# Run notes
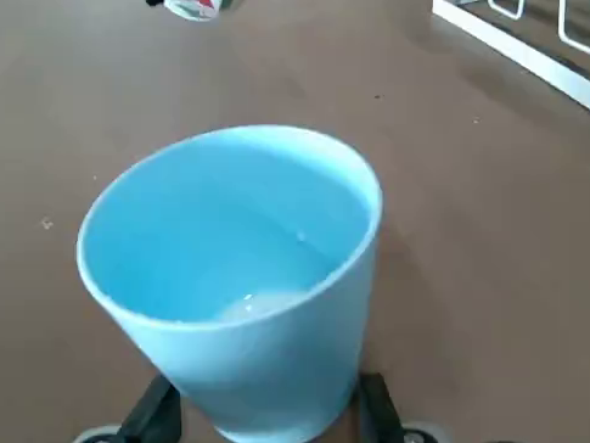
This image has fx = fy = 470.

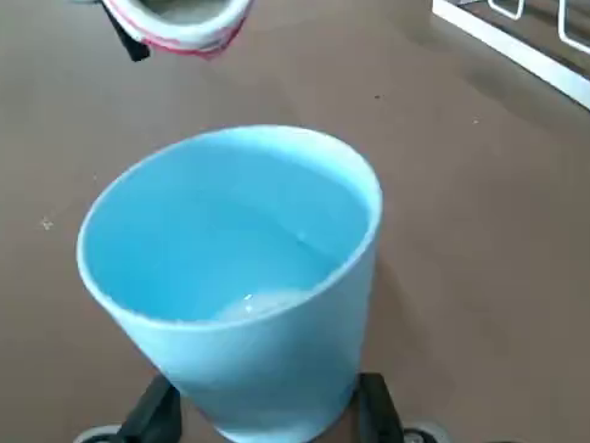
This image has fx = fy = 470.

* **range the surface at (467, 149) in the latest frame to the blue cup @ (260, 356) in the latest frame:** 20.7 centimetres.
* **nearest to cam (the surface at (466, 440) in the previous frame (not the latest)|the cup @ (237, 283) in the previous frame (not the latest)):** The surface at (466, 440) in the previous frame (not the latest).
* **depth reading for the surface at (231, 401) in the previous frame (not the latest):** 11.9 centimetres.
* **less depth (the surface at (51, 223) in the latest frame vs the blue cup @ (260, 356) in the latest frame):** The blue cup @ (260, 356) in the latest frame.
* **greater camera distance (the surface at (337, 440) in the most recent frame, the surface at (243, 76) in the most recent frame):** The surface at (243, 76) in the most recent frame.
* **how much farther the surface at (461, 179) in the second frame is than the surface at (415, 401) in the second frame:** 8.7 centimetres.
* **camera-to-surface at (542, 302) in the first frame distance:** 18.2 centimetres.
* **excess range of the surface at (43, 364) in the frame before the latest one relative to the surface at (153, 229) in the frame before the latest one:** 4.8 centimetres.
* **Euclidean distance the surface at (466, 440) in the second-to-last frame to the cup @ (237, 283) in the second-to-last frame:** 9.3 centimetres.
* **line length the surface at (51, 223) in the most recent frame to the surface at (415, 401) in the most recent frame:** 21.4 centimetres.
